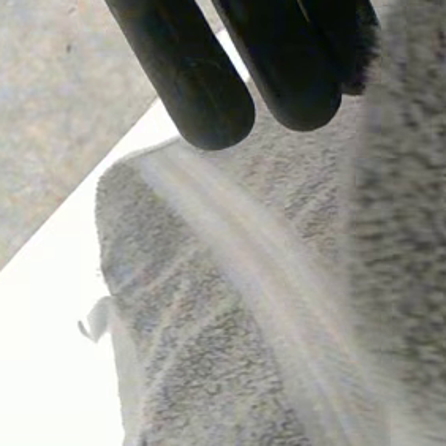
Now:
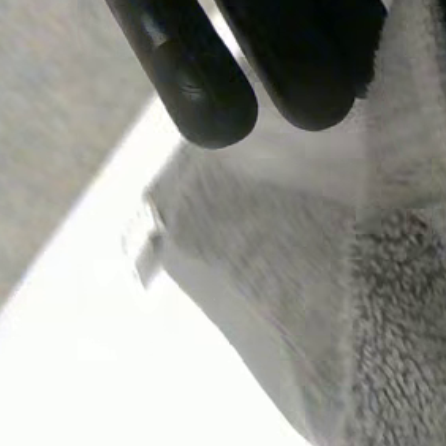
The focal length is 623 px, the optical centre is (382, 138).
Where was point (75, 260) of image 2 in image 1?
[25, 289]
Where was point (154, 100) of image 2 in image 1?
[124, 139]
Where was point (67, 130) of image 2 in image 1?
[37, 161]
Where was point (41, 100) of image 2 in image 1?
[16, 131]
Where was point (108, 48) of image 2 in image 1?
[85, 87]
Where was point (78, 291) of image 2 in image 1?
[20, 322]
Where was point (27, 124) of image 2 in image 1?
[0, 152]
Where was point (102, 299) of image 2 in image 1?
[38, 334]
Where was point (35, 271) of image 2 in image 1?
out of view
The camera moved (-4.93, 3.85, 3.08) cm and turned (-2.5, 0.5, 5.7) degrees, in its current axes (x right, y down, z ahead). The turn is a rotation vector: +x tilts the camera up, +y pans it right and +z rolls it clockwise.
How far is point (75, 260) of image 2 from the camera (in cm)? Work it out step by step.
Same point in image 1: (25, 289)
Lens distortion: small
With the camera's turn undone = (25, 289) rotated by (2.5, -0.5, -5.7) degrees = (37, 296)
Shift in x = 37 - 75 = -38 px
Pixels from centre = 37 - 382 = -345 px
Depth = (focal length · move right - pixels from centre · move ahead) / shift = (623 · (-4.93) - (-345) · 3.08) / (-38) = (-3071.39 - (-1062.6)) / (-38) = -2008.79 / (-38) = 52.9 cm
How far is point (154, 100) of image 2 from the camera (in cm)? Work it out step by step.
Same point in image 1: (124, 139)
Lens distortion: small
With the camera's turn undone = (124, 139) rotated by (2.5, -0.5, -5.7) degrees = (118, 138)
Shift in y = 138 - 100 = 38 px
Pixels from centre = 138 - 138 = 0 px
Depth = (focal length · move down - pixels from centre · move ahead) / shift = (623 · 3.85 - 0 · 3.08) / 38 = (2398.55 - 0) / 38 = 2398.55 / 38 = 63.1 cm
